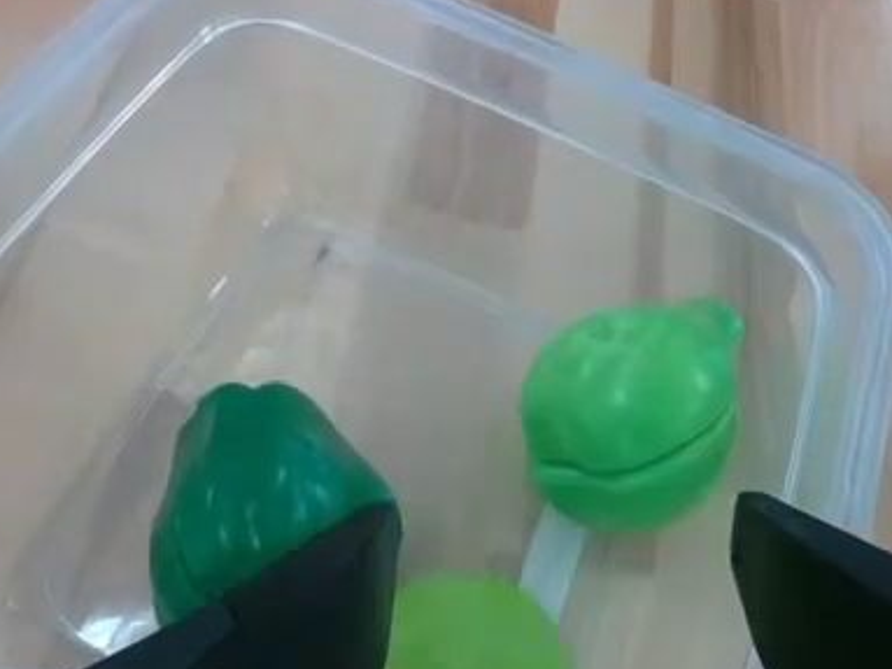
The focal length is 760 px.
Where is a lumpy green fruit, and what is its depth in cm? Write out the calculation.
Pixel: (636, 416)
Edges: (631, 306), (631, 530)
Apparent size = 530 - 306 = 224 px
True size: about 4.8 cm
Distance from the camera = focal length * true size / apparent size = 760 * 4.8 / 224 = 16.3 cm
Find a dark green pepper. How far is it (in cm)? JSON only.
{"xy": [264, 506], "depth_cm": 12.7}
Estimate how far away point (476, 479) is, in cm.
19.0
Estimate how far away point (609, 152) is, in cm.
23.1
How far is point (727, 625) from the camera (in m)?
0.185
